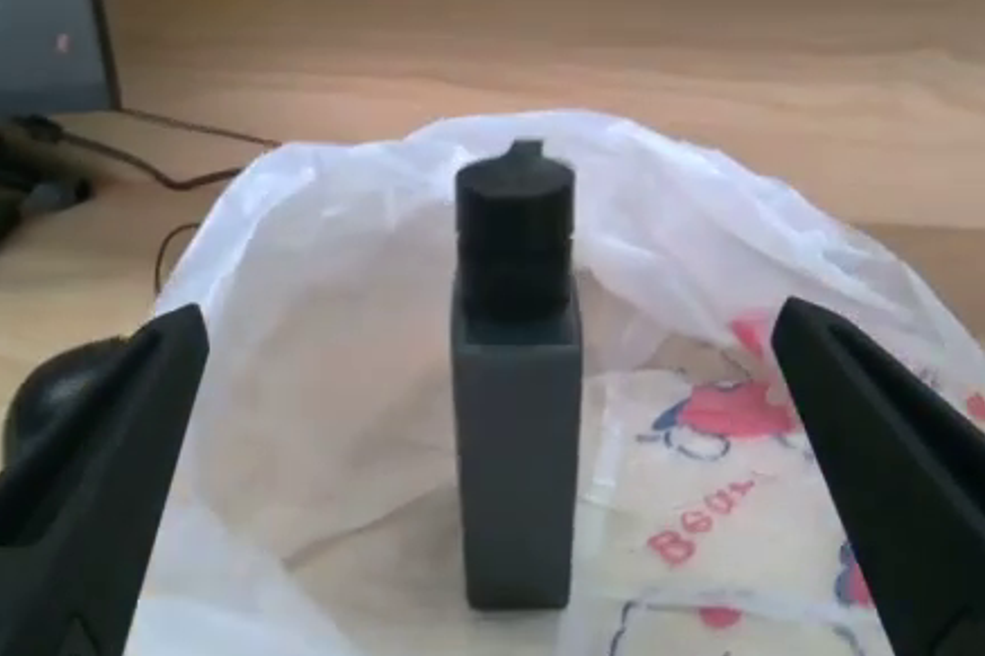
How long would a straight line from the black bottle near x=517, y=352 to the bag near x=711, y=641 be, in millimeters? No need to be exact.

As the crow flies, the black bottle near x=517, y=352 to the bag near x=711, y=641 is 115 millimetres.

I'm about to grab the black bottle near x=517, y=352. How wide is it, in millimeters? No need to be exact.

Width-wise, the black bottle near x=517, y=352 comes in at 32 millimetres.

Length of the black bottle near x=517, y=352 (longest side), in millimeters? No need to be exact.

Tip to tip, the black bottle near x=517, y=352 measures about 143 millimetres.

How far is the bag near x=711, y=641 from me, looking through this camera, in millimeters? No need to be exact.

Along the camera's viewing axis, the bag near x=711, y=641 is 225 millimetres out.

